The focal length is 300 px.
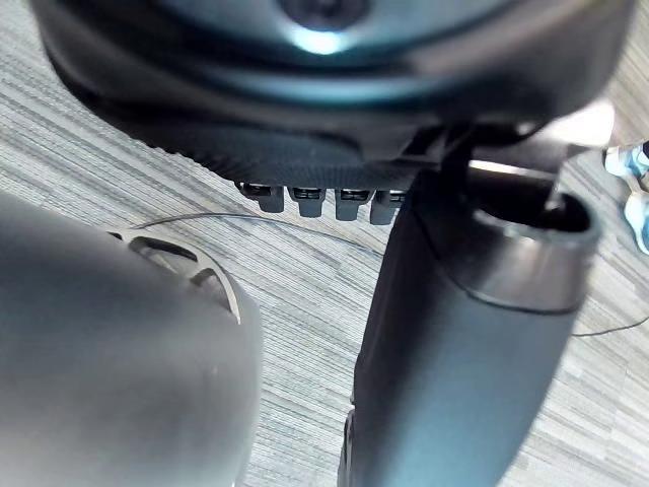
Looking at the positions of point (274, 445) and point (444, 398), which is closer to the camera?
point (444, 398)

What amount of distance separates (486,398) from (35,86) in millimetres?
745

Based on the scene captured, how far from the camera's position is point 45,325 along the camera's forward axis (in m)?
0.103

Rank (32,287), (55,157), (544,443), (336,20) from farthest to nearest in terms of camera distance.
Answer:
(544,443) → (55,157) → (32,287) → (336,20)

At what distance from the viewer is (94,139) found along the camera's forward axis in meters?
0.503

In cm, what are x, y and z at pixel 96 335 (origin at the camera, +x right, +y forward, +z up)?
(-9.3, 11.6, -3.0)

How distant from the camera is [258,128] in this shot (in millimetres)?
48

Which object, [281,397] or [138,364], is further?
[281,397]

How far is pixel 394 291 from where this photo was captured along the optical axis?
5.2 cm

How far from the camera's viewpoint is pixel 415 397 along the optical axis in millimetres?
52

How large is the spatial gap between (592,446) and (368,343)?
41.95 inches

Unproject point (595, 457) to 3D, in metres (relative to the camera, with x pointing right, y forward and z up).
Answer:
(0.673, 0.767, -0.516)

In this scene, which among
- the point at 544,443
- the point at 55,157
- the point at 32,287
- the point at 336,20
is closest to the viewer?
the point at 336,20

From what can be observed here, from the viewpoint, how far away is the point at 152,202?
0.518m

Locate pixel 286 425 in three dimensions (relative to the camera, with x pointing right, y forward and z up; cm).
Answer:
(-9.4, 56.4, -31.1)

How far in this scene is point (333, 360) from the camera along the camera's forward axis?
1.952 ft

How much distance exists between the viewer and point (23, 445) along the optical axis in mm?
79

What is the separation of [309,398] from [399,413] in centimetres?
58.0

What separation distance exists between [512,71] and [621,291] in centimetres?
107.3

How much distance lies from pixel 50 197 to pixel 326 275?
0.474m

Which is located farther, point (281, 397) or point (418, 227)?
point (281, 397)

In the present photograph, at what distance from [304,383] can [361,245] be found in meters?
0.294

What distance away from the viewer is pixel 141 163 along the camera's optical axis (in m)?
0.518
